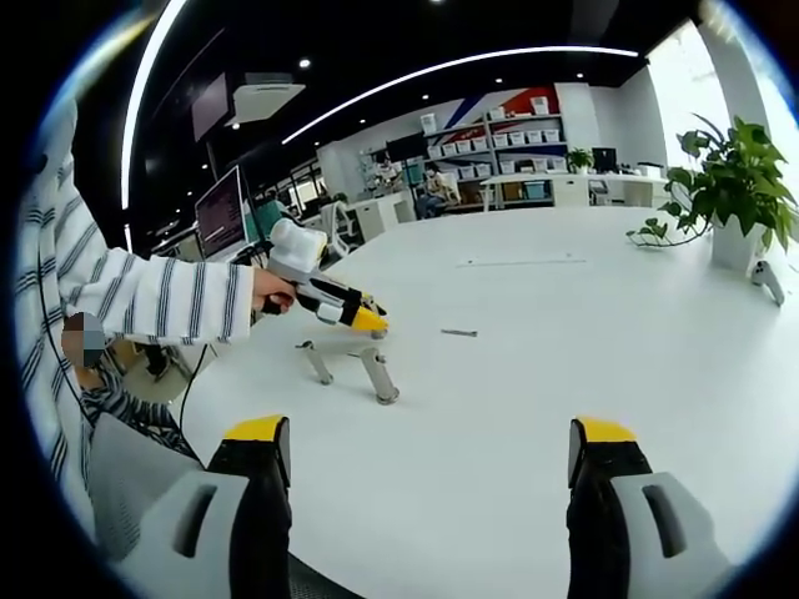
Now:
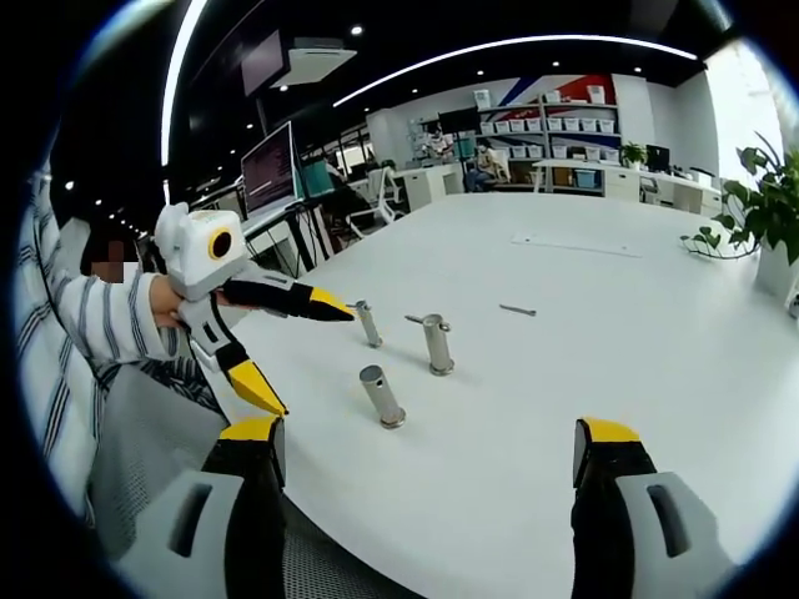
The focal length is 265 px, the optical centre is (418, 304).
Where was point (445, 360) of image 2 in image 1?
[389, 389]
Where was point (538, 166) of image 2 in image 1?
[487, 184]
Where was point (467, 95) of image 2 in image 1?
[414, 121]
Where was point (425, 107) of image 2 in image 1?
[373, 137]
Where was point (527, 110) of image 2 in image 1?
[472, 130]
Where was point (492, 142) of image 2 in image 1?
[440, 166]
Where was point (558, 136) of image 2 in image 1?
[505, 152]
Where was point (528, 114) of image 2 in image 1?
[474, 133]
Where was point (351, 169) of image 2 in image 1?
[305, 205]
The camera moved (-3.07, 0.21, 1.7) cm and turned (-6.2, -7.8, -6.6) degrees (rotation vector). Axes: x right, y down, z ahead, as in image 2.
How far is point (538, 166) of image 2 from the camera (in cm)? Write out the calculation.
Same point in image 1: (487, 184)
Lens distortion: too large to triangulate
Depth by eye ≈ 243.0 cm
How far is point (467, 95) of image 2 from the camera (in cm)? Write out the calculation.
Same point in image 1: (414, 121)
Lens distortion: too large to triangulate
Depth by eye ≈ 417.7 cm
